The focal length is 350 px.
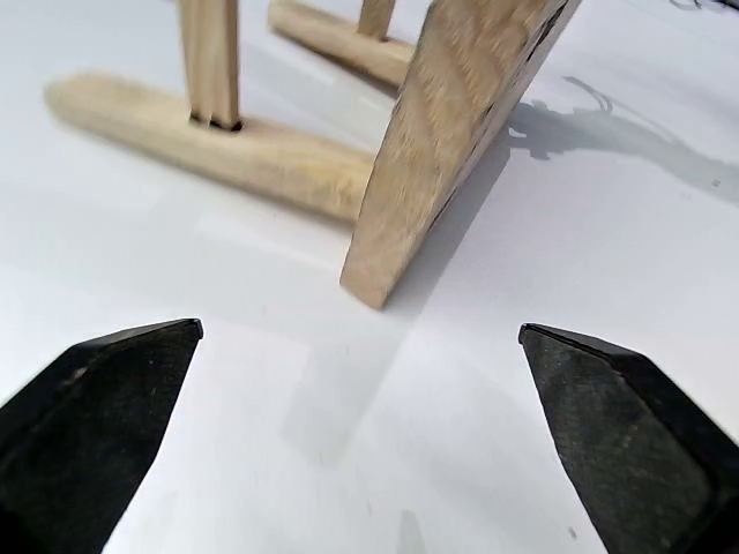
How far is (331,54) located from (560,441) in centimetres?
32.8

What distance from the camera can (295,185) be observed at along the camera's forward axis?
17.7cm

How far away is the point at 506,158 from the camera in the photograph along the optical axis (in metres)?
0.257

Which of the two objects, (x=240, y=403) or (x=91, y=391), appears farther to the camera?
(x=240, y=403)

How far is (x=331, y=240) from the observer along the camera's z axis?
19.2cm

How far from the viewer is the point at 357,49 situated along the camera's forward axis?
278 millimetres

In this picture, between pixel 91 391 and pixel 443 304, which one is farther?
pixel 443 304

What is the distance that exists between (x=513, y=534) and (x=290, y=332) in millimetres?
122

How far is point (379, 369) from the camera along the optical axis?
0.160 meters

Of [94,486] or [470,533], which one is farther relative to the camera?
[470,533]

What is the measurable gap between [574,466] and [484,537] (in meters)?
0.078

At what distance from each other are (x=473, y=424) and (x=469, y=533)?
40 mm

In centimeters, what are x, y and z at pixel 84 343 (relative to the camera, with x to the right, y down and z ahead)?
(-5.5, 0.8, 6.8)

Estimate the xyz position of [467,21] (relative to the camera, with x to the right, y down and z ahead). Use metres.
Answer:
(0.026, -0.074, 0.093)

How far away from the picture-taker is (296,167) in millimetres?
174

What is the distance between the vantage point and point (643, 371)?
0.063 meters

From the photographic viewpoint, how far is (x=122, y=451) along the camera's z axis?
0.069 m
